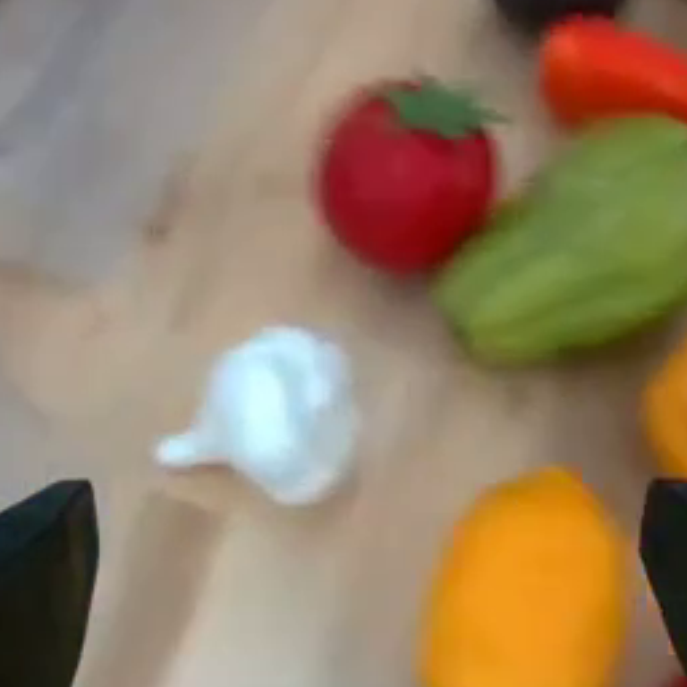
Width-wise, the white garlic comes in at 51 mm.
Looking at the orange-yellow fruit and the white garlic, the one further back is the white garlic.
